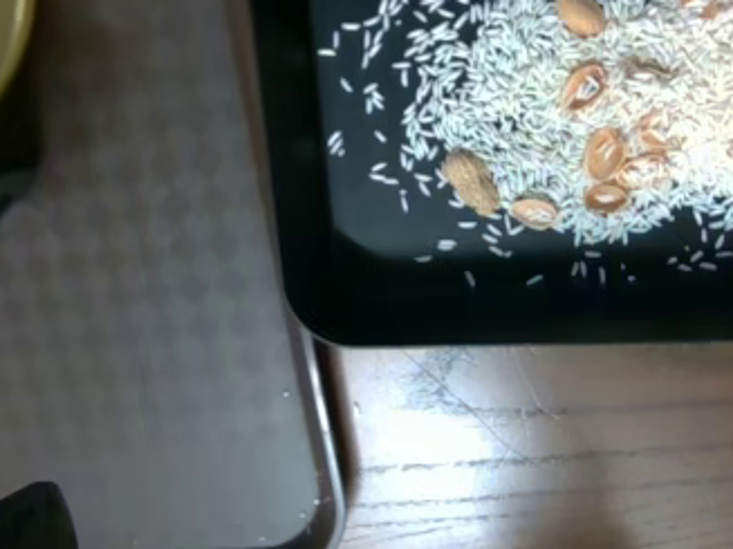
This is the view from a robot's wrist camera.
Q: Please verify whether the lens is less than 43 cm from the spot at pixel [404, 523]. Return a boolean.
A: True
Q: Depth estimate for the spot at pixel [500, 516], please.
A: Approximately 32.2 cm
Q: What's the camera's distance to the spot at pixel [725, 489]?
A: Approximately 29.8 cm
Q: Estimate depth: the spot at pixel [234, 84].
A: Approximately 29.1 cm
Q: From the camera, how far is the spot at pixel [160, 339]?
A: Approximately 32.9 cm
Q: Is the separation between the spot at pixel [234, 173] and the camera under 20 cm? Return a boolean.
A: False
